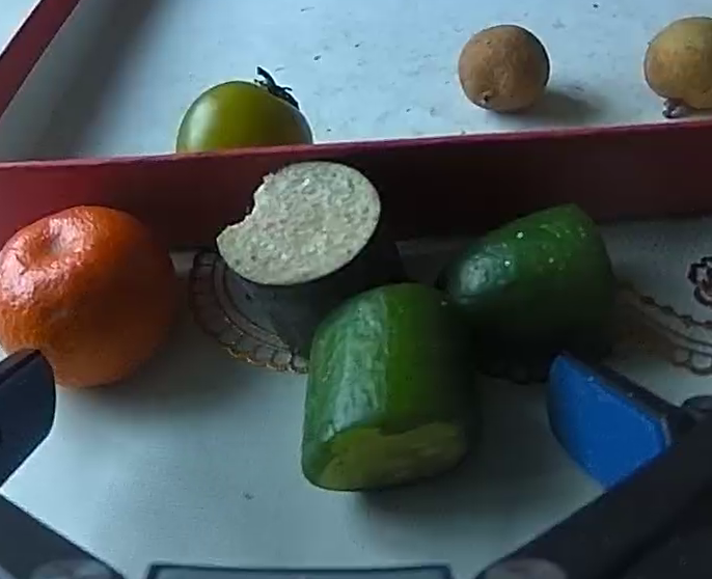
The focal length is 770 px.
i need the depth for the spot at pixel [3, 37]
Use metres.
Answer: 0.312 m.
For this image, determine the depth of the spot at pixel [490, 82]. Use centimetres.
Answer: 21.2 cm.
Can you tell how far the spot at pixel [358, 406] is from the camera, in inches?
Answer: 5.3 in.
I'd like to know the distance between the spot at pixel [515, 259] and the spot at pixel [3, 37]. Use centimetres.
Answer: 27.0 cm.
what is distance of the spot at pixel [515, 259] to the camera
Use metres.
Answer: 0.155 m.
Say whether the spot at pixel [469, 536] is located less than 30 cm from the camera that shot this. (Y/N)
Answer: Y.
